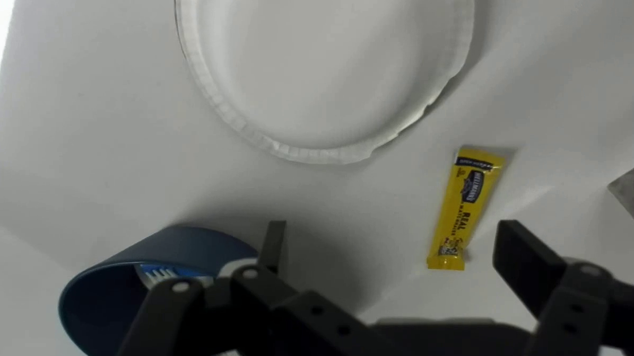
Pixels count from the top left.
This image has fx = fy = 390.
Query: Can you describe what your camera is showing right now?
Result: My black gripper is over a white surface that holds a white paper plate, a yellow condiment packet and a dark blue cup lying on its side.
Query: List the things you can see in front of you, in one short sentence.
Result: I can see a white paper plate, a yellow packet, a dark blue cup with something blue and white inside, and part of a grey object at the right edge.
Query: Based on this photo, what's the distance between the point at (x=463, y=214) and the point at (x=198, y=246), in cm? No need to be exact.
Result: roughly 19 cm
Query: Along the viewing direction, how far away is the point at (x=198, y=246), in cm? No need to be exact.
Result: roughly 27 cm
Query: The point at (x=423, y=273) and the point at (x=298, y=23): which one is nearer to the camera?
Result: the point at (x=298, y=23)
Query: What is the depth value of the point at (x=323, y=76), in cm? No need to be exact.
Result: roughly 18 cm
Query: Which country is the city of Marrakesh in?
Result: Morocco
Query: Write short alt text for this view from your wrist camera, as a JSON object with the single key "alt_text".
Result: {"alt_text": "A robot gripper above a white surface with a paper plate, a yellow packet and a dark blue cup on its side"}
